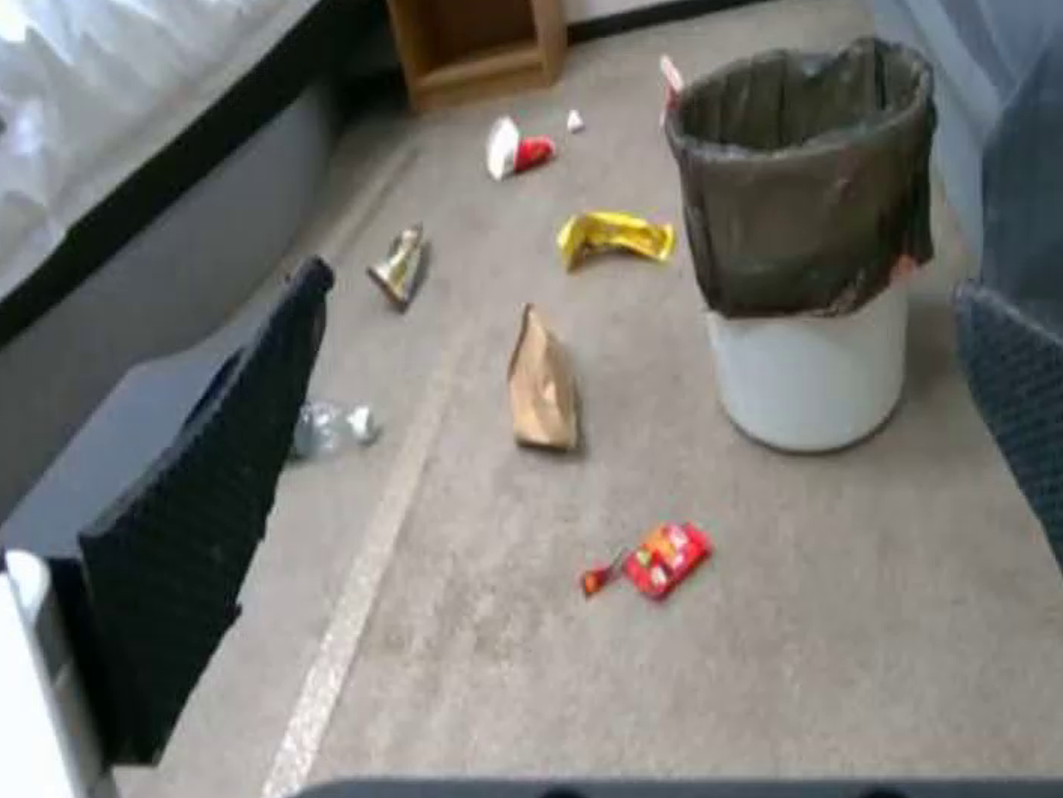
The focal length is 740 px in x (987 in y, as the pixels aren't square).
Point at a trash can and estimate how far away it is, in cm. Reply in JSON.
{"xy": [804, 151], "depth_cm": 60.0}
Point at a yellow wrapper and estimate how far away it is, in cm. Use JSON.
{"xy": [593, 234], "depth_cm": 113.4}
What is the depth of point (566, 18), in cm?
208.3
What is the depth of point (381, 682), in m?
0.649
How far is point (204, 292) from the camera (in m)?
1.253
